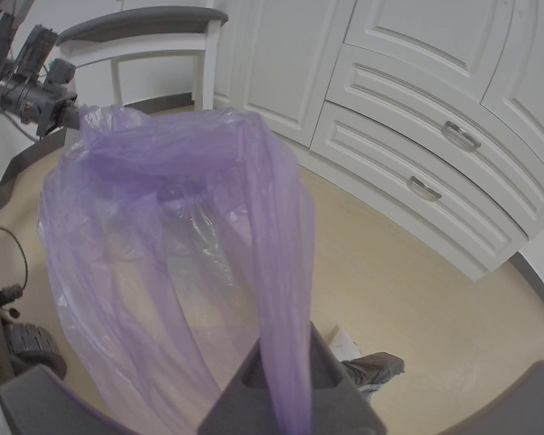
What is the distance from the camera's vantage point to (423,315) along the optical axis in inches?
12.24

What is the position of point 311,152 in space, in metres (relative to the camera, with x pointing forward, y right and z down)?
(0.634, 0.143, -0.237)

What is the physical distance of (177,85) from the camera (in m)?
0.952

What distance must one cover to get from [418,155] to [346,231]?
0.995ft

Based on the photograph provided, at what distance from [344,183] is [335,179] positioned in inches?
1.38

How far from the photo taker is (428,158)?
381 mm

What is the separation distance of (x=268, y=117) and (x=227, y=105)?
25.8cm

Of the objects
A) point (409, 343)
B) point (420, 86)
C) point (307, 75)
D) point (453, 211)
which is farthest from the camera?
point (307, 75)

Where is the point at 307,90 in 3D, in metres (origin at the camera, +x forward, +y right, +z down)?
(0.517, 0.108, -0.416)

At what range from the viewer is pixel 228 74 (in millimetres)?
675

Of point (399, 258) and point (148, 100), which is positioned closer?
point (399, 258)

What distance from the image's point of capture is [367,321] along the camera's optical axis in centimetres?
29.9

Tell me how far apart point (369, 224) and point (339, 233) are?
0.134m

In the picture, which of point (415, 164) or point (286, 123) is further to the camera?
point (286, 123)

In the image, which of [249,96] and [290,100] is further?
[249,96]

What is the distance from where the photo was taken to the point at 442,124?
1.030ft

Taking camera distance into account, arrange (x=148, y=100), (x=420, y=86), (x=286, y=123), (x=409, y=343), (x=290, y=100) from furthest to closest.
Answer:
1. (x=148, y=100)
2. (x=286, y=123)
3. (x=290, y=100)
4. (x=420, y=86)
5. (x=409, y=343)

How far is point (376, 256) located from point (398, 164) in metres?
0.279

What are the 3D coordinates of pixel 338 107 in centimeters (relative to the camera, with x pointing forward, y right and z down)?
(48.5, 19.8, -34.0)

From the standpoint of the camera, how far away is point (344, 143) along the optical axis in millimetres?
533

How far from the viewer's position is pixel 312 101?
0.526 metres

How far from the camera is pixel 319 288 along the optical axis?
13.44 inches

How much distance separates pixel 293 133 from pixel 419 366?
769 mm
